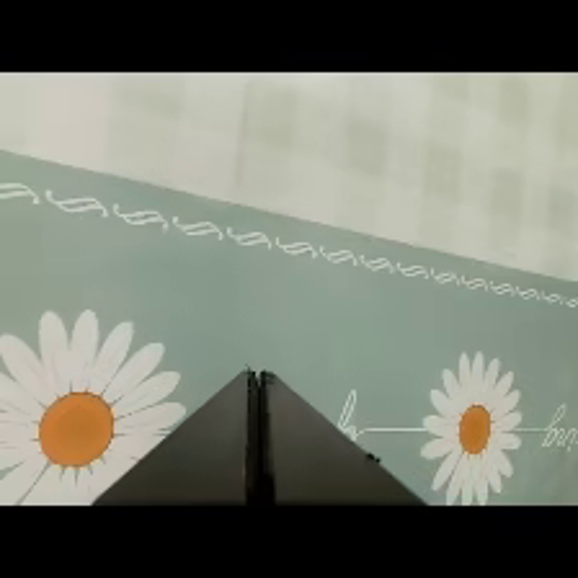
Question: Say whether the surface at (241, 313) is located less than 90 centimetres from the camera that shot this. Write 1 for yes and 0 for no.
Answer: 1

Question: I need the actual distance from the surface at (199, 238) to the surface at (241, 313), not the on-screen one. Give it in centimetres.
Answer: 5.1 centimetres.

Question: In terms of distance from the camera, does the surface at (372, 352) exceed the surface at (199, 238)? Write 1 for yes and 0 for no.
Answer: 1

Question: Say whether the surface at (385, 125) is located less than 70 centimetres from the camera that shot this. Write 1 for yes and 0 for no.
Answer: 1

